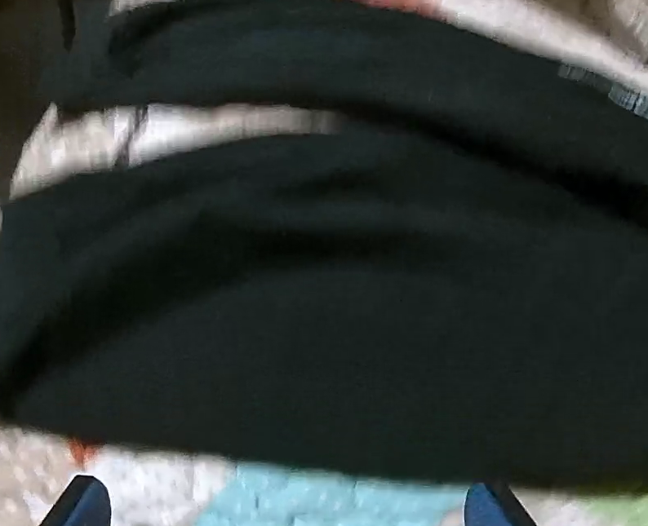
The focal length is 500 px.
Compared with the spot at pixel (94, 131), is the spot at pixel (373, 224) farther from the camera? Write 1 for yes and 0 for no. Answer: 0
What distance separates the spot at pixel (94, 131) from the spot at pixel (606, 259)? Answer: about 26.0 cm
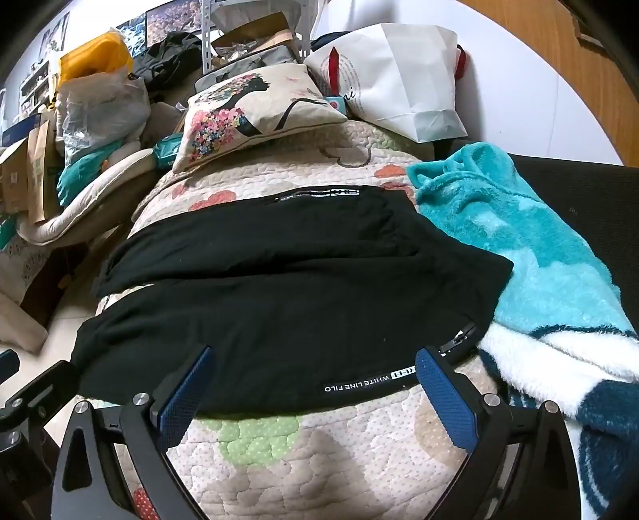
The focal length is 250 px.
Compared with the spot at pixel (297, 189), is the spot at pixel (129, 127) farther from the camera? Write 1 for yes and 0 for no. Answer: 1
What distance separates the spot at pixel (342, 103) from the spot at pixel (129, 127)? Answer: about 68.5 cm
